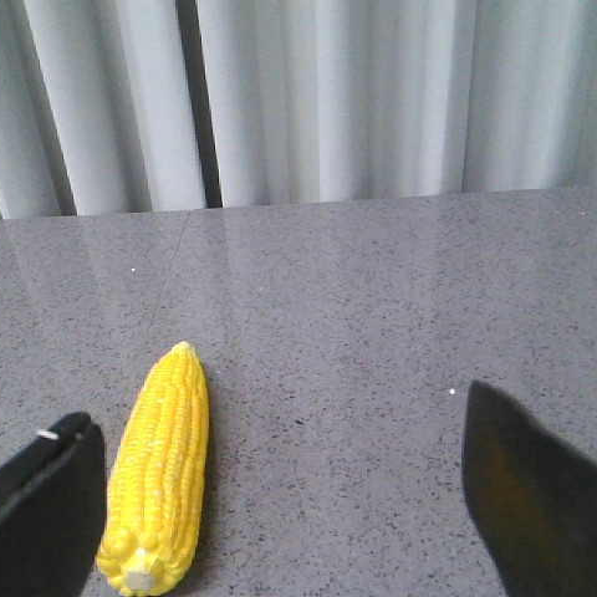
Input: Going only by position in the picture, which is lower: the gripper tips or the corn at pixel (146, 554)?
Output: the corn at pixel (146, 554)
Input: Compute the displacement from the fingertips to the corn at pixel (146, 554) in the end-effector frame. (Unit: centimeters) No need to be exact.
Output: left 6 cm, down 14 cm, forward 12 cm
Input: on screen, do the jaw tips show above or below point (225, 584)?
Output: above
